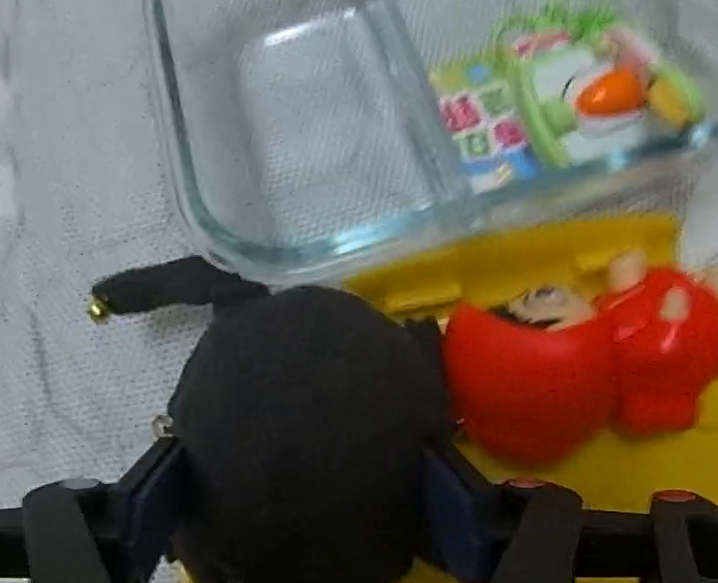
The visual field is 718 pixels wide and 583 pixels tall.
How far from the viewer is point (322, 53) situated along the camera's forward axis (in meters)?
0.256

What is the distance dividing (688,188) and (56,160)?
239 mm

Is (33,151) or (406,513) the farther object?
(33,151)

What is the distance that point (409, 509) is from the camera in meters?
0.132

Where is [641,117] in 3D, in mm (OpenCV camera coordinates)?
(92, -55, 205)

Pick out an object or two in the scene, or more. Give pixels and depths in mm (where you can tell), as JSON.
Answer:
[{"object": "red figurine", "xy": [592, 358], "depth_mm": 163}, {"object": "divided glass container", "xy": [287, 191]}, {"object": "green-and-white toy", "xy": [575, 101], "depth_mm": 209}, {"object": "black plush toy", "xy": [307, 442], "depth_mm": 124}]

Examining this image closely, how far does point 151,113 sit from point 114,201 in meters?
0.039

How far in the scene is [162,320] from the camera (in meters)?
0.229

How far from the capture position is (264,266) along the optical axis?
0.177 meters

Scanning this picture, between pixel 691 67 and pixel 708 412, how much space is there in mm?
132

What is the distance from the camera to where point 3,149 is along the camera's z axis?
25.7 cm

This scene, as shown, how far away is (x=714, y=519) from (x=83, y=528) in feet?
0.285

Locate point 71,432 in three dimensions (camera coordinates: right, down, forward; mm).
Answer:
(-98, 49, 220)

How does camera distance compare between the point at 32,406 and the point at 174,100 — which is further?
the point at 32,406

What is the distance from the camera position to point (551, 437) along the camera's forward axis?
6.61 inches

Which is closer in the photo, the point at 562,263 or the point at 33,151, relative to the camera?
the point at 562,263

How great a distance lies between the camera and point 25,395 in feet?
0.738

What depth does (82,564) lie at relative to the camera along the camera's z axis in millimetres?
75
